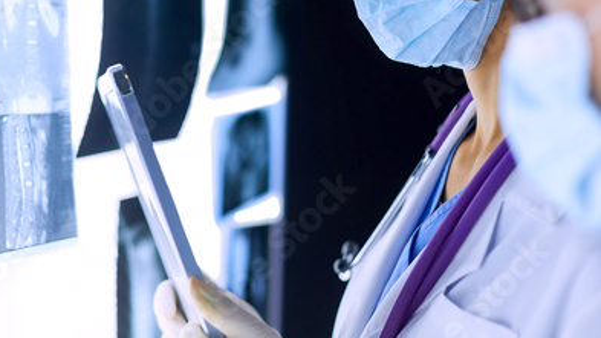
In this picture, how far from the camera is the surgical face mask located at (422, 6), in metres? About 0.986 m.
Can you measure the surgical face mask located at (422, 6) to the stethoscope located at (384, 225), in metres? About 0.232 m.
